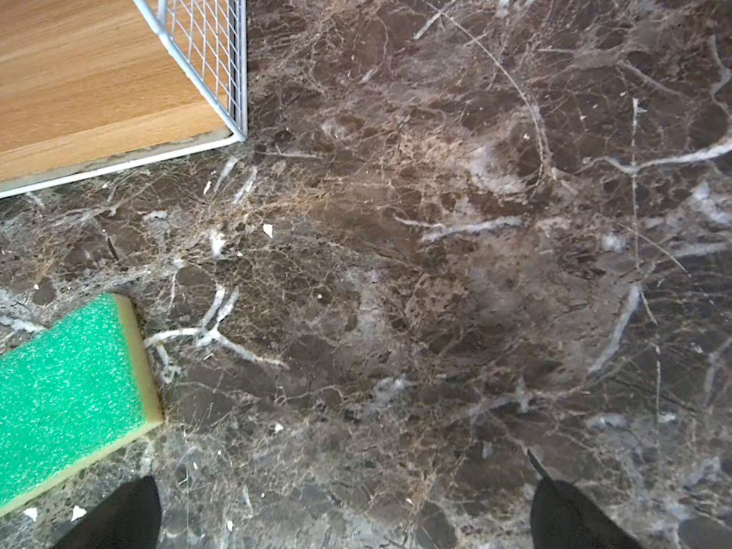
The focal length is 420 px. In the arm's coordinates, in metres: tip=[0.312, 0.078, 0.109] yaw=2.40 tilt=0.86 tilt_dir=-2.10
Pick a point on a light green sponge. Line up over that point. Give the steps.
Light green sponge: pixel (40, 416)
Where the gripper would land: (391, 472)
Offset right in the picture ≈ -0.173 m
Offset up in the picture ≈ 0.023 m
Picture right, in the arm's axes = (cos(yaw), sin(yaw)) = (cos(2.40), sin(2.40)) = (-0.737, 0.675)
Picture up, in the arm's axes = (-sin(yaw), cos(yaw)) = (-0.675, -0.737)
Move = offset right × picture right + offset up × picture up = -0.173 × (-0.737, 0.675) + 0.023 × (-0.675, -0.737) = (0.112, -0.134) m
Goal = tip + move = (0.312, 0.078) + (0.112, -0.134) = (0.424, -0.056) m
Distance to move = √(0.112² + (-0.134)²) = 0.175 m
Lined up already (within 0.02 m)? 0.175 ≥ 0.02, so no
